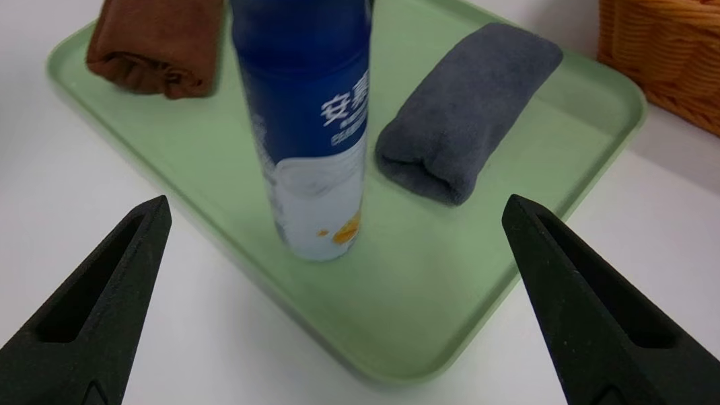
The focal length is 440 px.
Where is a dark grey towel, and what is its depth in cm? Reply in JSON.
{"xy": [457, 116], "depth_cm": 24.3}
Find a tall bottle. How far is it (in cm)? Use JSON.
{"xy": [301, 29], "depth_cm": 11.9}
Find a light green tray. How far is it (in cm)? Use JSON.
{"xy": [397, 303], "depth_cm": 24.8}
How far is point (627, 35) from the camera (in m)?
0.265
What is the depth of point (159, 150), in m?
0.312
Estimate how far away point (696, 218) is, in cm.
25.7
